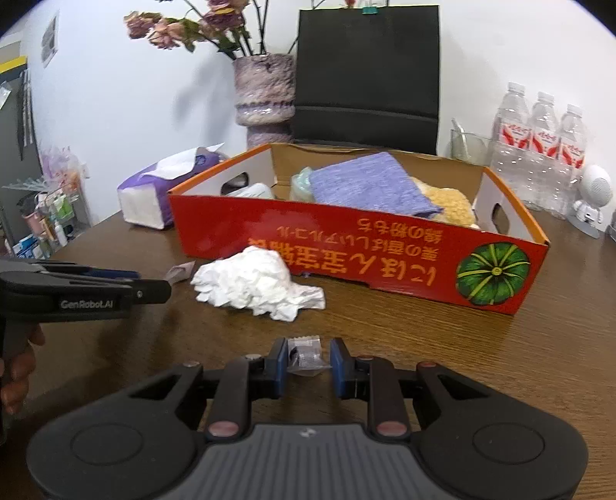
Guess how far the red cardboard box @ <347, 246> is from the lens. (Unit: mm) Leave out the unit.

213

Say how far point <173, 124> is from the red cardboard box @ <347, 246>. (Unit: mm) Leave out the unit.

843

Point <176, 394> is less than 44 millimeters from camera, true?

Nope

